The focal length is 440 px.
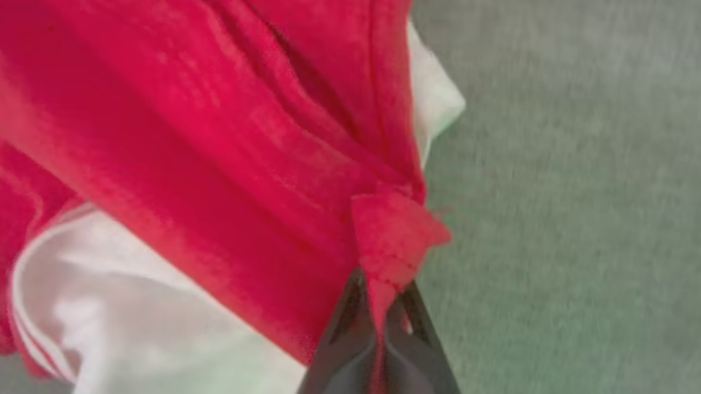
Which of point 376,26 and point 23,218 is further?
point 23,218

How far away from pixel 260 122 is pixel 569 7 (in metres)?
0.082

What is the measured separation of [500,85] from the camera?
0.113 metres

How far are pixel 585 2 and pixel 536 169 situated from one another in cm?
4.3

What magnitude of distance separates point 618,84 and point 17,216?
0.580 feet

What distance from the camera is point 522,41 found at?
0.110 metres

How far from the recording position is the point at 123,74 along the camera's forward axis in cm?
11.7

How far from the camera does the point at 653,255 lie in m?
0.110

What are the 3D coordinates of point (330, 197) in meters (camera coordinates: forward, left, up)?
(0.110, 0.005, 0.000)

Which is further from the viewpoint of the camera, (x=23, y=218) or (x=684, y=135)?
(x=23, y=218)

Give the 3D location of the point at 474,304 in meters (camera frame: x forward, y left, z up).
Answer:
(0.125, -0.036, -0.031)

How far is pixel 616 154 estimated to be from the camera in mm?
108

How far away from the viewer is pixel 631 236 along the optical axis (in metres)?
0.110

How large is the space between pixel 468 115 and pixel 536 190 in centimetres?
2.7

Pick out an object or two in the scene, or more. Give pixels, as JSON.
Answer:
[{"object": "garment", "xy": [387, 232]}]

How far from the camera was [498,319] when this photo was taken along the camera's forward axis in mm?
124

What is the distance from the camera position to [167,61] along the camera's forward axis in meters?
0.114
